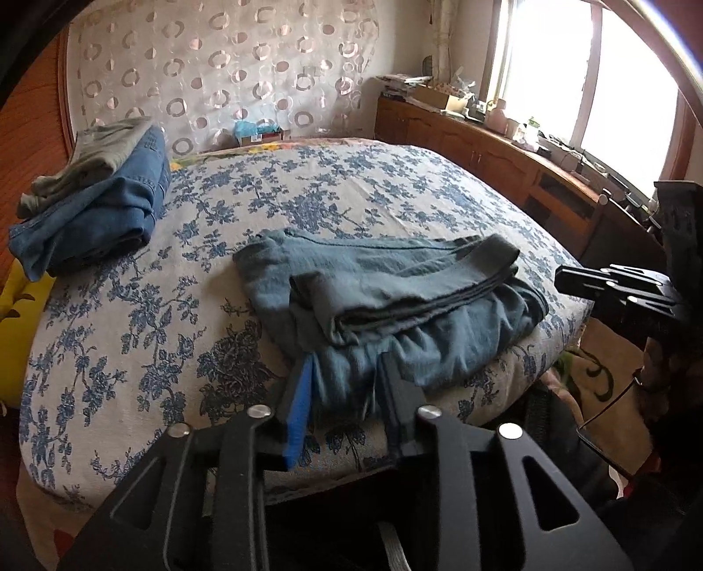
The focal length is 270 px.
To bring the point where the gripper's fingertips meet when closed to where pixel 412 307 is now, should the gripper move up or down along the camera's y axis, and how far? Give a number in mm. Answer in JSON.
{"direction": "up", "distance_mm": 28}

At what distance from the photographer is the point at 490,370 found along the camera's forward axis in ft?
0.539

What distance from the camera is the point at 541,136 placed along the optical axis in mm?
1096

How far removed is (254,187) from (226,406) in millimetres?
276

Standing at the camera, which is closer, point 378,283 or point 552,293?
point 378,283

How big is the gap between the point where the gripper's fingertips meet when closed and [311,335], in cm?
2.2

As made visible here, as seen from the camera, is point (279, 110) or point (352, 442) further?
point (279, 110)

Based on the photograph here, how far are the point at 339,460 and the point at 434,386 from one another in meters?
0.066

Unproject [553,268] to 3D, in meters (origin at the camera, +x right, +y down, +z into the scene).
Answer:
(0.261, -0.034, 0.263)

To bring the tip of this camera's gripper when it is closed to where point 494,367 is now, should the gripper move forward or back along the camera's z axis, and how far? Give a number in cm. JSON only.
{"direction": "forward", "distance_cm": 3.6}

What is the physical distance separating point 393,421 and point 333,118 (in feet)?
7.310

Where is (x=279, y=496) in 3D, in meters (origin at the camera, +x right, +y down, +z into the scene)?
(-0.034, 0.105, 0.110)

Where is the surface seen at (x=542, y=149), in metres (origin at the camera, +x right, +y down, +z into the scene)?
(1.129, -0.835, 1.068)

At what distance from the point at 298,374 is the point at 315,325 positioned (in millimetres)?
40

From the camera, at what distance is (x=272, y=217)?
0.267 metres

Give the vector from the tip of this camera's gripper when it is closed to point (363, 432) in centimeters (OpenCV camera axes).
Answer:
(1.1, 3.9, 0.1)

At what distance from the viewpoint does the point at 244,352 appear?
0.160 metres

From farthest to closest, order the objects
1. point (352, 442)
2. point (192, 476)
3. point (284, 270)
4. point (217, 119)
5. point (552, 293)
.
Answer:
point (217, 119) → point (552, 293) → point (284, 270) → point (352, 442) → point (192, 476)

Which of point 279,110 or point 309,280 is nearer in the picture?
point 309,280

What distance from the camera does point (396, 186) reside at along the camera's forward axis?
348 mm

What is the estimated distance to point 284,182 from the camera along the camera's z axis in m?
0.331

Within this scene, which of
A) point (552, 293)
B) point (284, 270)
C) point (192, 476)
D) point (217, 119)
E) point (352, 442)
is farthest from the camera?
point (217, 119)

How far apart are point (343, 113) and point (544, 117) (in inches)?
58.91

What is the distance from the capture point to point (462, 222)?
11.91 inches

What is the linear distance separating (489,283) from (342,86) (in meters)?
2.128

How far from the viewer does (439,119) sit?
1.403 m

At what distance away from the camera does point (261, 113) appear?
1578 mm
